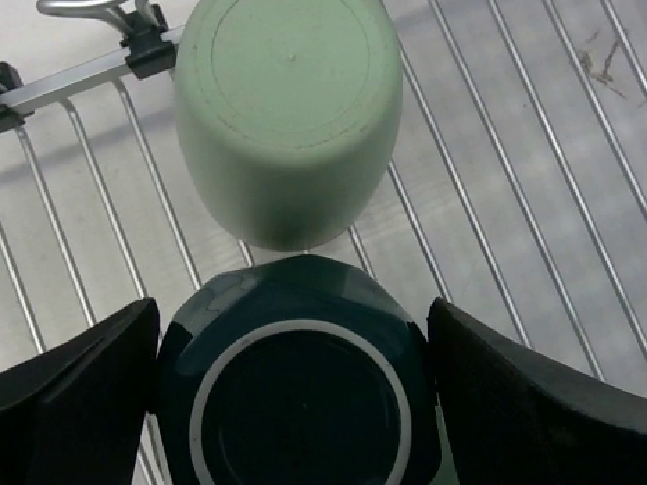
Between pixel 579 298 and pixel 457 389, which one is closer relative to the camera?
pixel 457 389

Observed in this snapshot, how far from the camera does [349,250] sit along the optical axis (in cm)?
27.5

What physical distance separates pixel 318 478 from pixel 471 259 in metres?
0.188

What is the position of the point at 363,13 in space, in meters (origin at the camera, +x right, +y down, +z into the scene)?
(0.009, -0.054, 0.130)

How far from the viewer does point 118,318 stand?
125mm

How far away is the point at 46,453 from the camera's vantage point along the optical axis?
0.082 meters

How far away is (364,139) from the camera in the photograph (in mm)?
130

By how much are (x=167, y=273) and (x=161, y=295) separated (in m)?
0.011

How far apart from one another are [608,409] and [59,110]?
0.920 ft

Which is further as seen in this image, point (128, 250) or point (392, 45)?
point (128, 250)

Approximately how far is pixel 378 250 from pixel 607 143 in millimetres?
133

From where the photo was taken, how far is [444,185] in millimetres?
283

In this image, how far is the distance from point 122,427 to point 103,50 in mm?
226

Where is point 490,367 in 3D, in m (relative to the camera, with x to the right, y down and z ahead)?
(0.031, 0.023, 0.103)

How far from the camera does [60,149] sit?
27.3cm

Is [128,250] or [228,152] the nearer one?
[228,152]

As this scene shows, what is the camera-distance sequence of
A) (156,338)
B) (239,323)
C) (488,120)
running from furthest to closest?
(488,120)
(156,338)
(239,323)

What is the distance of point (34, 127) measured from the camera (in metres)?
0.273

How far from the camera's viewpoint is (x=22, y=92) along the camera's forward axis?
20.6 centimetres

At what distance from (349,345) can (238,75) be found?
0.067 meters

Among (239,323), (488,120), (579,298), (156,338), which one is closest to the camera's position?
(239,323)

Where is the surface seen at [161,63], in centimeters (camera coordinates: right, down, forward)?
(-6.5, -7.2, 21.5)

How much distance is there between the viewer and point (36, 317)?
0.869 feet
